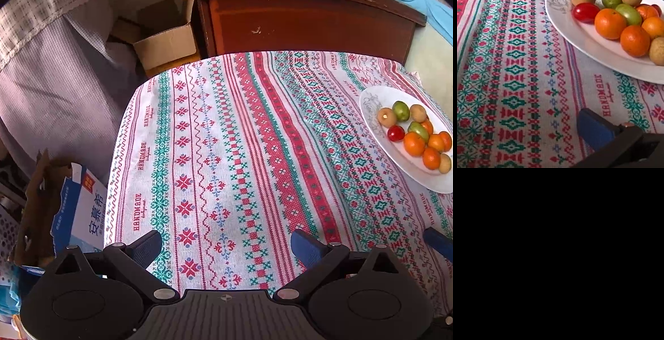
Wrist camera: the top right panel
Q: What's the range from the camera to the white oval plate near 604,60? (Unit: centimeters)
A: Roughly 19.3 centimeters.
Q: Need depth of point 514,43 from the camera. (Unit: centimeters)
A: Roughly 21.1 centimeters.
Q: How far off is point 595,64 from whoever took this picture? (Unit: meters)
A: Roughly 0.206 meters.
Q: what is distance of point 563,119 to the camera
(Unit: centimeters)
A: Roughly 16.3 centimeters.
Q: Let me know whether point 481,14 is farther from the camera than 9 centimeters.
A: Yep.
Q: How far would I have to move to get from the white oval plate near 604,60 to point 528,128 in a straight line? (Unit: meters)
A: Roughly 0.085 meters.
